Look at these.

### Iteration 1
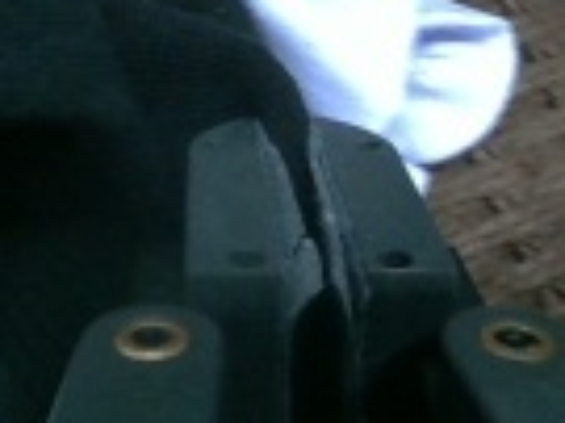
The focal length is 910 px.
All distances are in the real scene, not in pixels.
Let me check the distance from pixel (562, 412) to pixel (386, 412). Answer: ~2 cm
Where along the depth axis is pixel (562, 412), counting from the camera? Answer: ~7 cm
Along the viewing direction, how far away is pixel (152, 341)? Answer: ~7 cm
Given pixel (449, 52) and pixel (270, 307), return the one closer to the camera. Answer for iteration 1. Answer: pixel (270, 307)

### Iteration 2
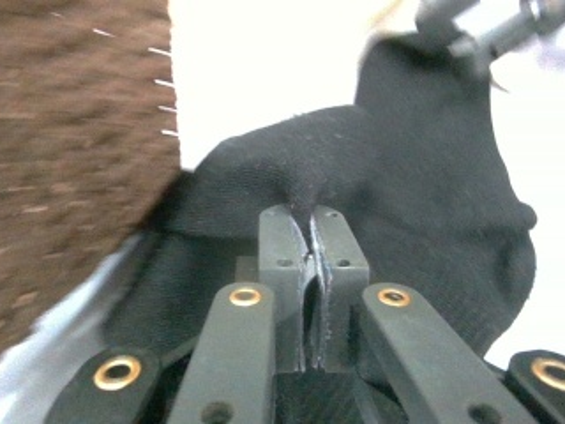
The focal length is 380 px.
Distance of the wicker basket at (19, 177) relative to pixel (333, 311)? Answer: ~8 cm
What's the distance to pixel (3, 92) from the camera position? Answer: ~7 cm
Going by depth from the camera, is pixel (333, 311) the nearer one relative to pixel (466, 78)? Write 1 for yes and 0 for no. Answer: 1

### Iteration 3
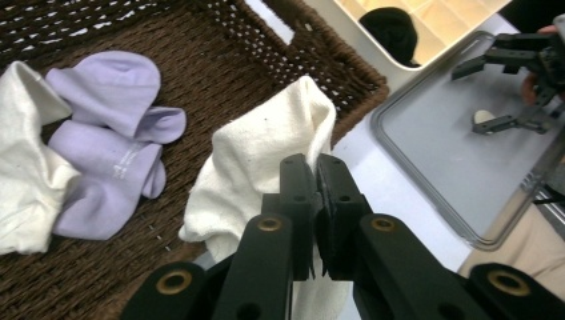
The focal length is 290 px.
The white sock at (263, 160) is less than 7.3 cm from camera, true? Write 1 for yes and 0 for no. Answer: 0
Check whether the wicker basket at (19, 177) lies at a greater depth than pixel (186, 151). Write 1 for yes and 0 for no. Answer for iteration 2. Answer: 0
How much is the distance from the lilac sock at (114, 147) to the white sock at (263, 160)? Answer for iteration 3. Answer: ~18 cm
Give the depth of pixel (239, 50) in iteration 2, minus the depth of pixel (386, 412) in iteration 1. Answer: 14 cm
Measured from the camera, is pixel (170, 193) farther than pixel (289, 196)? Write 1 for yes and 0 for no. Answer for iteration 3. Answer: 1
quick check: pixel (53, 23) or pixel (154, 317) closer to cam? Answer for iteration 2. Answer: pixel (53, 23)
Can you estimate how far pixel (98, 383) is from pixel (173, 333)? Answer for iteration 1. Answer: ~1 cm
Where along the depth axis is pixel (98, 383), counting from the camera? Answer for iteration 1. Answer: ~7 cm
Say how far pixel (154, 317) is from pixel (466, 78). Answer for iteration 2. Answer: ~21 cm
